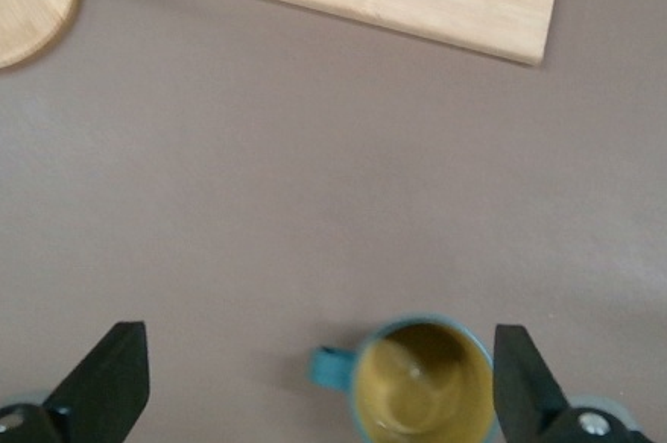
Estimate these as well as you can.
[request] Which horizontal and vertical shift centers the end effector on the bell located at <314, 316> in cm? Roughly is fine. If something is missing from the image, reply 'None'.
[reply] None
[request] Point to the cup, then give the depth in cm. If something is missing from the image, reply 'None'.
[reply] <423, 395>, 38 centimeters
